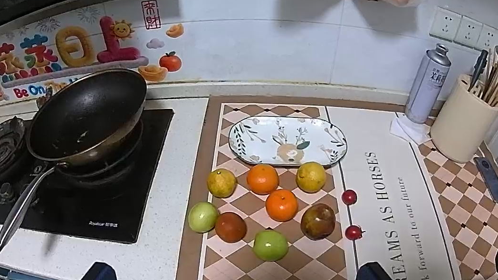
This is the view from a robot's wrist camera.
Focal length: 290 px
(1) If the arm picks up the dark red fruit at (231, 226) and sets it down on the brownish mottled fruit at (317, 221), is its sideways motion in the image leftward?
[a] yes
[b] no
Solution: b
(2) If x increases rightward in the image, is the image x of the black wok minus the image x of the dark red fruit at (231, 226) positive or negative?
[a] negative
[b] positive
Solution: a
